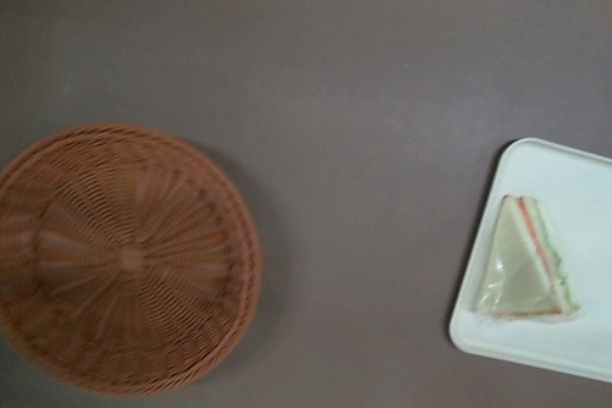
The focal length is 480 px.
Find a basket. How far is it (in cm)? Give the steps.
Location: (119, 249)
Edges: (117, 125), (117, 395)
Span in pixels = 395 - 125 = 270 px
True span ~ 28.7 cm
Distance = focal length * true span / span in pixels = 480 * 28.7 / 270 = 51.0 cm
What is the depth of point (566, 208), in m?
0.559
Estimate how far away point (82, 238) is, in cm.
52.5
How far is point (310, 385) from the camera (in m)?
0.587
